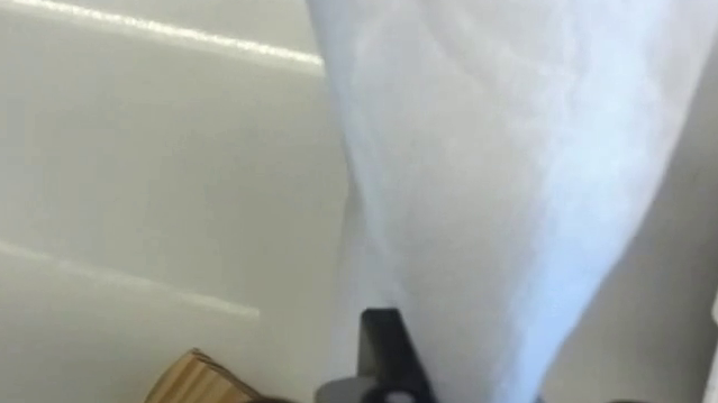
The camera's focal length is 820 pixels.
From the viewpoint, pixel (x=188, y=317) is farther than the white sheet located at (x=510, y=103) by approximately 17.8 cm.
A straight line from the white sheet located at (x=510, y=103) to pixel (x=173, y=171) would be 19.0 cm long.
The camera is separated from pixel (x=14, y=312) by 34.5 cm.
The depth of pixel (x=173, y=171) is 31.9 cm.
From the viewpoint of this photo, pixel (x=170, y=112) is 31.3 cm away.
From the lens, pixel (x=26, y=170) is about 32.7 cm away.
